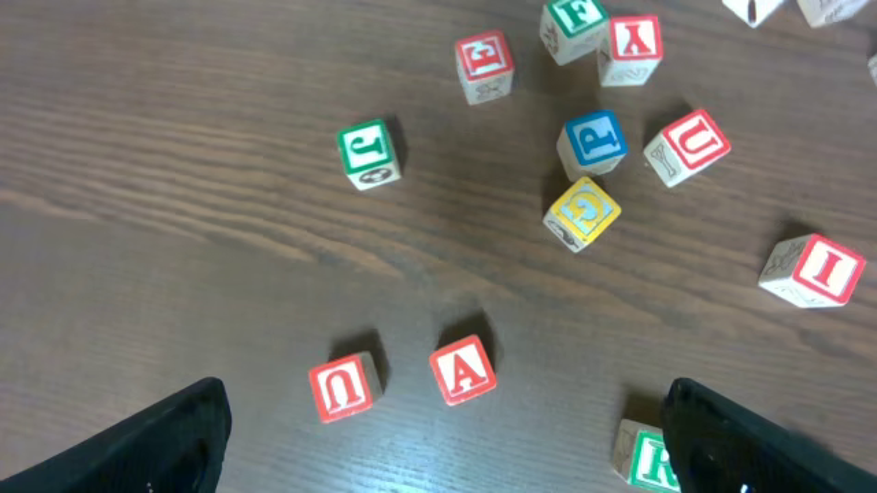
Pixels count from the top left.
Q: Is it untrue that the block @ (x=811, y=273) is not right of the wooden cube @ (x=485, y=66)?
A: Yes
Q: From the camera, which is not to the left of the other, the block @ (x=811, y=273) or the wooden cube @ (x=485, y=66)?
A: The block
Q: If you spun the picture half a turn, which of the block @ (x=811, y=273) or the wooden cube @ (x=485, y=66) would sit lower in the frame?
A: The wooden cube
